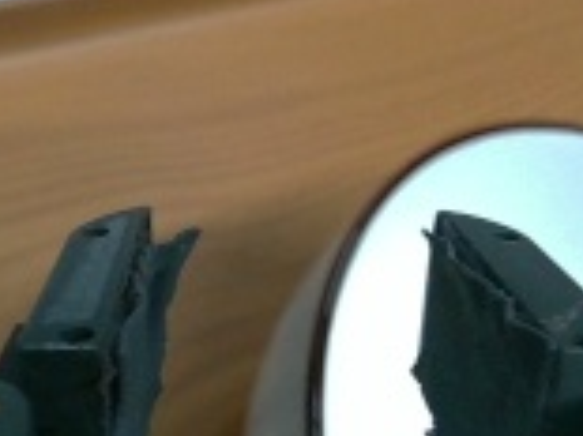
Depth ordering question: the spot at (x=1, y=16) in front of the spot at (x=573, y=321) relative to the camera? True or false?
false
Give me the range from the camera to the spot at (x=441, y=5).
247 millimeters
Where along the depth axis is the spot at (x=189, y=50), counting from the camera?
198 millimeters
